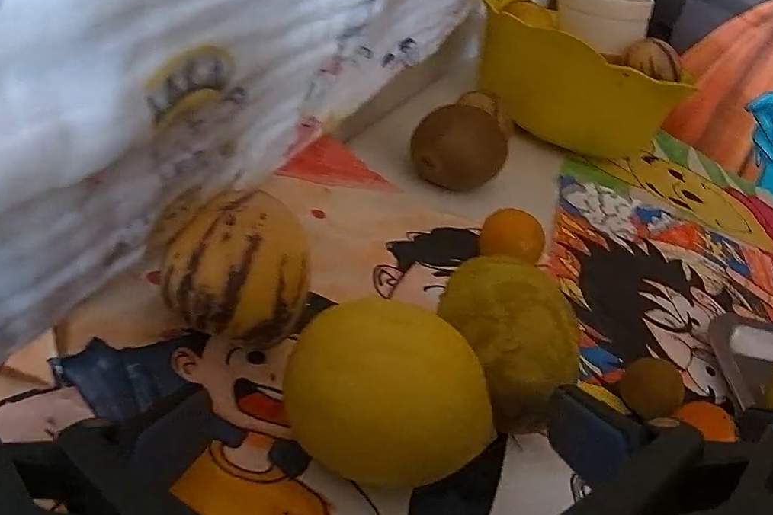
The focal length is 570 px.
How wide does the striped melon near x=235, y=274 measure in centimetres? Number only.
5.0

Depth check: which is nearer the camera, the green-yellow pear near x=517, y=339 or the yellow lemon near x=387, y=392?
yellow lemon

